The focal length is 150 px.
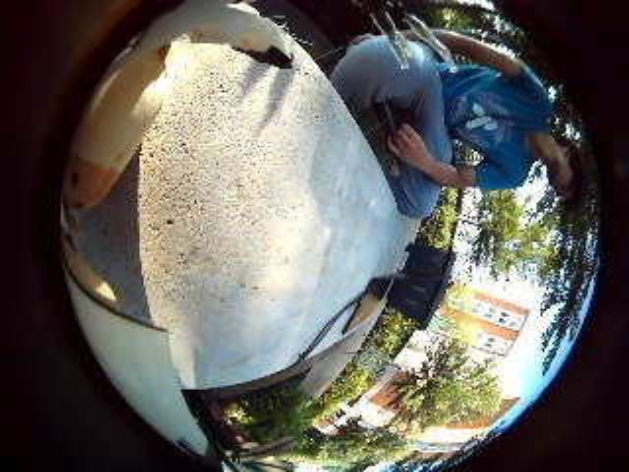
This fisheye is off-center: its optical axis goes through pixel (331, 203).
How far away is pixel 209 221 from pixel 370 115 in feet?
3.635

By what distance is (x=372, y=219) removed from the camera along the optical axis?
35.9 cm

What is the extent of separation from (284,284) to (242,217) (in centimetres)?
11.6

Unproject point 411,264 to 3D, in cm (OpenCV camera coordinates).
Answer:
(50.8, 28.3, 80.6)

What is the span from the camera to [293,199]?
17.7cm

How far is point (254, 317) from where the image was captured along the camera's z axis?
16.9cm

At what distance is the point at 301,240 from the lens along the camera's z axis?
203mm

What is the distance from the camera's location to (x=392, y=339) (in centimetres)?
327.5

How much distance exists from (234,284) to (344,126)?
268mm

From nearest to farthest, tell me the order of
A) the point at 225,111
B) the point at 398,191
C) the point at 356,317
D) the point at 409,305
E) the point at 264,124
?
1. the point at 225,111
2. the point at 264,124
3. the point at 356,317
4. the point at 398,191
5. the point at 409,305

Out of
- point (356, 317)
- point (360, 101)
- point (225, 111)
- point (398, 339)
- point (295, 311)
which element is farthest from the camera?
point (398, 339)

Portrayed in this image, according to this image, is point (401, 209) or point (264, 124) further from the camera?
point (401, 209)

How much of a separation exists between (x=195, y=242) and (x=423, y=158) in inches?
21.64

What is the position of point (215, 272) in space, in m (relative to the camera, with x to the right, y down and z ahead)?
(-0.116, 0.056, 0.122)

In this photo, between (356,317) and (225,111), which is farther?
(356,317)

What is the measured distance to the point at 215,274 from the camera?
123 millimetres

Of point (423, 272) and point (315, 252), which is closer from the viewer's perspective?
point (315, 252)

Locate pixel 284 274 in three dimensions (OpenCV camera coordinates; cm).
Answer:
(-6.1, 7.8, 19.3)

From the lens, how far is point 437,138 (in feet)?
1.365

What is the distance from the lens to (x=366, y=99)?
0.872 feet

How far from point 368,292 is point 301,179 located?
0.435 meters

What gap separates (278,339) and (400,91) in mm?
579

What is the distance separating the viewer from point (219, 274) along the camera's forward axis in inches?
4.96
